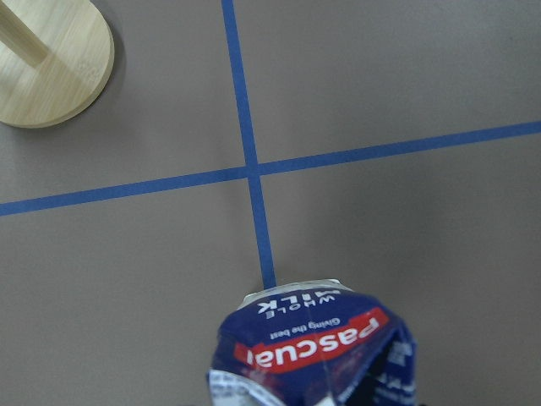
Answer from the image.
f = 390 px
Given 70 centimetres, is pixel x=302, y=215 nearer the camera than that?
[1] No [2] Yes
2
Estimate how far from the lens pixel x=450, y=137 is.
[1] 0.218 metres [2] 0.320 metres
2
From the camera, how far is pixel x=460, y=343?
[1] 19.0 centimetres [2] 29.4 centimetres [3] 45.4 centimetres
2
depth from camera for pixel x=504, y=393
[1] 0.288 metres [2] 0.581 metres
1
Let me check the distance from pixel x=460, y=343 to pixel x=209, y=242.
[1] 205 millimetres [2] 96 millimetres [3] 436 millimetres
1
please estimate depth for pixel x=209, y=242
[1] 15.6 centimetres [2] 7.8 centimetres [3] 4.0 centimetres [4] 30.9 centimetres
4
